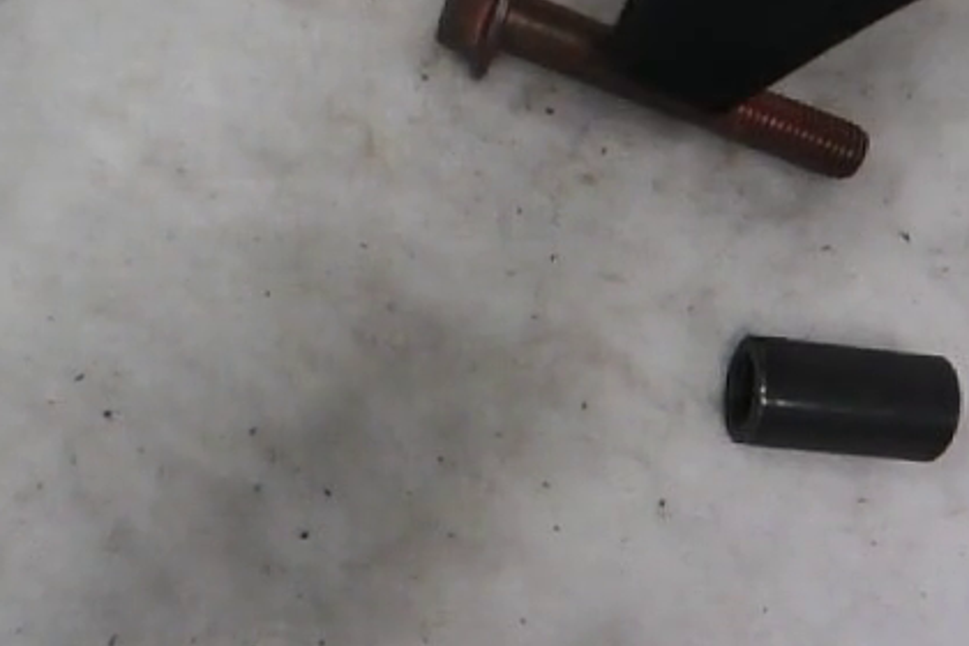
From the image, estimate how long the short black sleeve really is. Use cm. 4
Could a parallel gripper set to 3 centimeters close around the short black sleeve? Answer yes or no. yes
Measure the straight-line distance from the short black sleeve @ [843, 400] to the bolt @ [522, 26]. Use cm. 8
